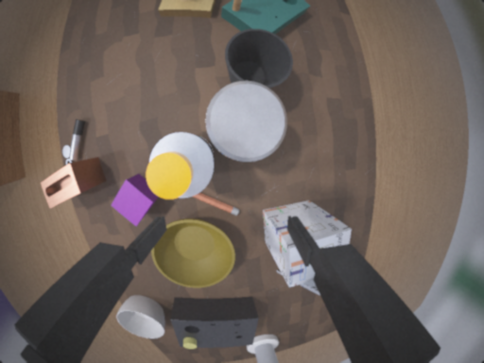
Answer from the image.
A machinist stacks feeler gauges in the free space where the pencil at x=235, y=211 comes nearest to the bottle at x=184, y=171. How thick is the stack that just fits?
1.6 cm
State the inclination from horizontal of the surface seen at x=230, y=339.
0°
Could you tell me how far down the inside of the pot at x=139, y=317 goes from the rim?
5.1 cm
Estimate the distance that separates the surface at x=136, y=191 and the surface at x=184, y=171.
14.4 cm
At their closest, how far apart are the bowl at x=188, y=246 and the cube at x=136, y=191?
2.9 cm
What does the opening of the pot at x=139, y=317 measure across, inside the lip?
10.0 cm
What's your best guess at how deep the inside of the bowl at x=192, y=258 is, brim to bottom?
3.9 cm
